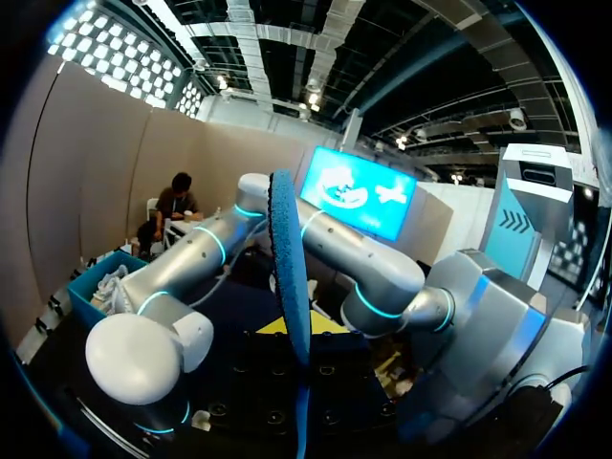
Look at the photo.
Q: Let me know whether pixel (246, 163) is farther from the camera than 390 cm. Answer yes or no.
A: no
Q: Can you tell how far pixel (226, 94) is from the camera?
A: 536 cm
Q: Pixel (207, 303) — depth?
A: 82 cm
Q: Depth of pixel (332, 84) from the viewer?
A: 454 cm
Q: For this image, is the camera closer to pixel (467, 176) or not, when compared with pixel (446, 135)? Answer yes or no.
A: no
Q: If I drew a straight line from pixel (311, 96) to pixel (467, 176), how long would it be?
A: 592 cm
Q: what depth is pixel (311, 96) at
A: 502 cm
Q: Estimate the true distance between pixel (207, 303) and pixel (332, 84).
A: 600 cm
